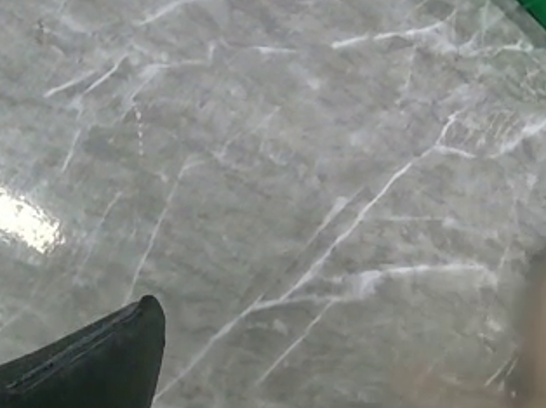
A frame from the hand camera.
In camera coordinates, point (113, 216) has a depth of 31.8 cm.
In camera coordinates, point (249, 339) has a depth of 33.2 cm.
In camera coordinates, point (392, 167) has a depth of 38.1 cm.
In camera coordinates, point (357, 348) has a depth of 35.4 cm.
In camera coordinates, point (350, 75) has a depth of 38.0 cm.
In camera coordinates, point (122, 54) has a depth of 33.3 cm.
